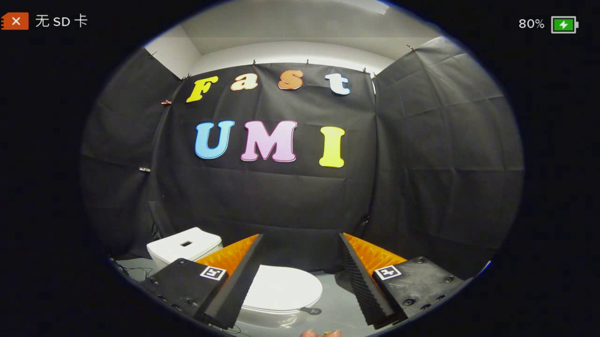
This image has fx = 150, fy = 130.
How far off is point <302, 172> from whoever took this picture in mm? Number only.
991
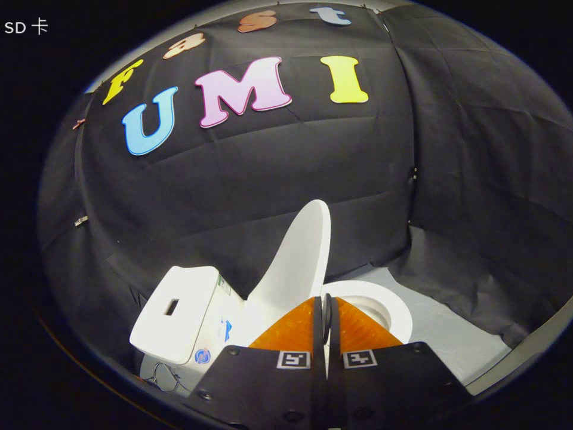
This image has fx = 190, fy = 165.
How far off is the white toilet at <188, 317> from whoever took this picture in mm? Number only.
338
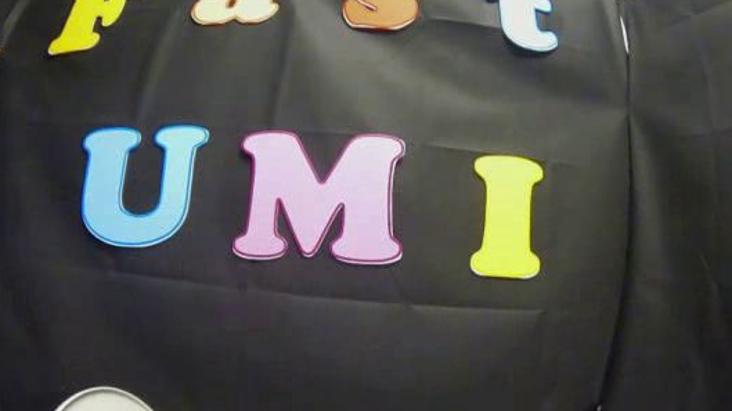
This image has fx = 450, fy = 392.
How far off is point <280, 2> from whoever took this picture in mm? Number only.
1081
